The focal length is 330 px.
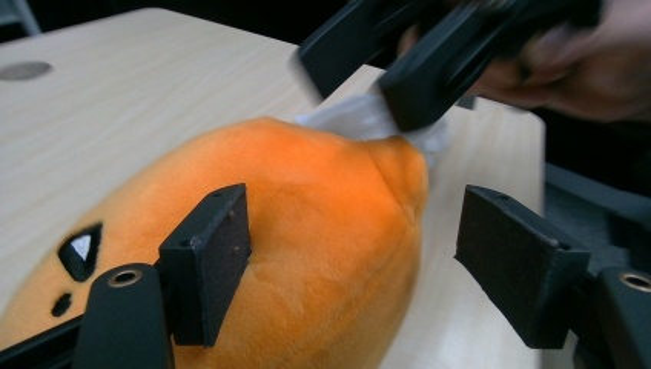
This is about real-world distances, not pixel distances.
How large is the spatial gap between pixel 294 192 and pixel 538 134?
1.075 ft

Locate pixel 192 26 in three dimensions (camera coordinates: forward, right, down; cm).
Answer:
(48.5, -19.5, -23.1)

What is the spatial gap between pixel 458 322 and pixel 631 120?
0.151 metres

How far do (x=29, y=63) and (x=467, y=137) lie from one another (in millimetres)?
477

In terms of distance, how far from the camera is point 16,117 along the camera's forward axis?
0.292m

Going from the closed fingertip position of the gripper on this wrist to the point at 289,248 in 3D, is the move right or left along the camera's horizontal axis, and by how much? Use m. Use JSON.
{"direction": "left", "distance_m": 0.022}

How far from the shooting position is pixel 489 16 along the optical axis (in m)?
0.122

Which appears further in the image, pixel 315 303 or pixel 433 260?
pixel 433 260

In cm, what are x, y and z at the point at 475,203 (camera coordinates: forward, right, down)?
(9.3, 4.2, 0.5)

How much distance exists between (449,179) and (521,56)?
0.135 meters

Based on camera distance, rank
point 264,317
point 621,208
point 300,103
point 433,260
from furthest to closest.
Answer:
point 621,208 → point 300,103 → point 433,260 → point 264,317

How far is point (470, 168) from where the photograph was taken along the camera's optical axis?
0.293 metres

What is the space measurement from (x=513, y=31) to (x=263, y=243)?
0.127 meters

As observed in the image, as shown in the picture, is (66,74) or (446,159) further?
(66,74)

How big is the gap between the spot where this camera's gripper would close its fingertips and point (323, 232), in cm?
1.5

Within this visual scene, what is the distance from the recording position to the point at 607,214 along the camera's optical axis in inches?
49.23

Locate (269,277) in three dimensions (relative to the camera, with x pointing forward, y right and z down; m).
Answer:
(0.093, -0.016, 0.026)

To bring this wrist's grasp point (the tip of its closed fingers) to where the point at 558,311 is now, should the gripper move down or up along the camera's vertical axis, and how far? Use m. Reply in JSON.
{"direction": "down", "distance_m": 0.019}

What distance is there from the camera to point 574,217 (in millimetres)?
1225

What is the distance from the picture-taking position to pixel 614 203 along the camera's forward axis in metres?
1.208

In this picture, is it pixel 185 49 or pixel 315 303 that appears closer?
pixel 315 303

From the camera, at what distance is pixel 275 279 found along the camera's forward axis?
9.6 cm

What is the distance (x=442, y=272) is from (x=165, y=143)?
0.240 metres

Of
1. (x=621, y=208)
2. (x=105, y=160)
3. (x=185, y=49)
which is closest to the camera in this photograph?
(x=105, y=160)

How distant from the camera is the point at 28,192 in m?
0.230

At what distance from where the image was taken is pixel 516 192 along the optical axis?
27.3 centimetres

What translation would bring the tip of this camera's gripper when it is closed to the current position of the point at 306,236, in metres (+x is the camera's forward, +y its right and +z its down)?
(0.005, -0.016, 0.011)
